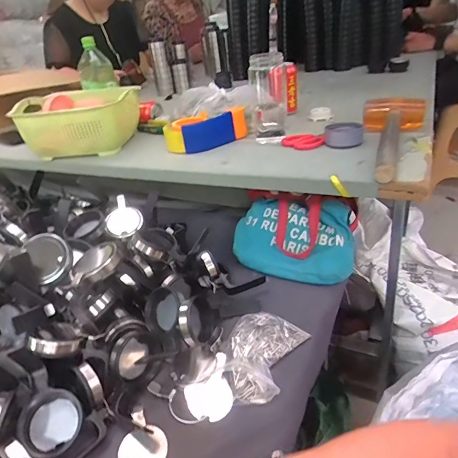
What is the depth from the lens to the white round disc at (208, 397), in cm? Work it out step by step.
Edge pixels: (188, 410), (231, 390)
Actual size across the line of sight ≈ 6.1 cm
Size in pixels = √((231 - 188)² + (410 - 390)²) = 47 px
Focal length ≈ 380 px
Depth = focal length · actual size / size in pixels = 380 · 6.1 / 47 = 49.3 cm
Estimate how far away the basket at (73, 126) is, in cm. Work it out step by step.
Edge pixels: (6, 116), (139, 104)
Actual size across the line of sight ≈ 29.4 cm
Size in pixels = √((139 - 6)² + (116 - 104)²) = 134 px
Depth = focal length · actual size / size in pixels = 380 · 29.4 / 134 = 83.4 cm
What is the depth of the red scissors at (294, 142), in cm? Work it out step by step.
Edge pixels: (256, 140), (324, 140)
Actual size across the line of sight ≈ 13.3 cm
Size in pixels = 324 - 256 = 68 px
Depth = focal length · actual size / size in pixels = 380 · 13.3 / 68 = 74.3 cm
